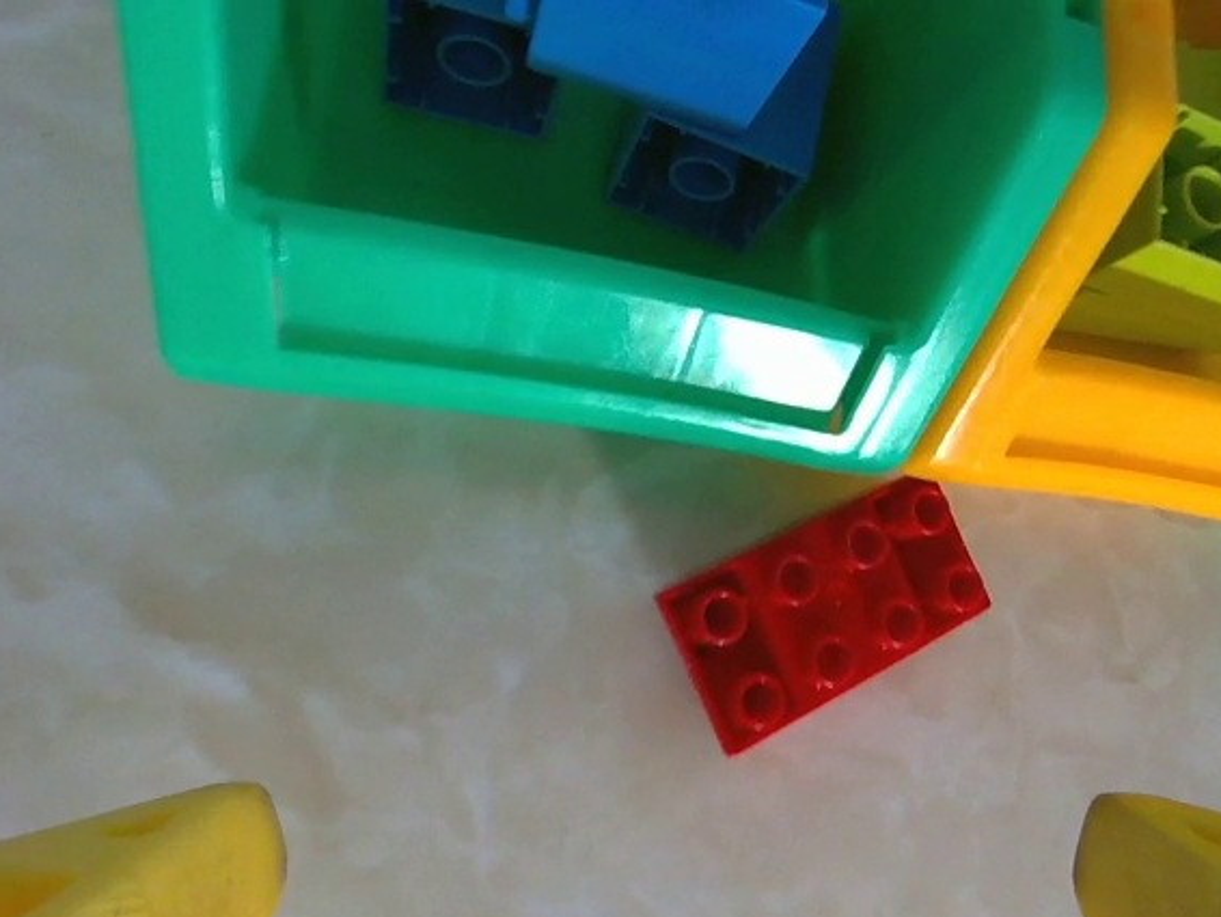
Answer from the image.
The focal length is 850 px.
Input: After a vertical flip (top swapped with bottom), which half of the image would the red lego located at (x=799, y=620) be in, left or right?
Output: Right
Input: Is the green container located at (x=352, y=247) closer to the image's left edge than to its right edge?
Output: Yes
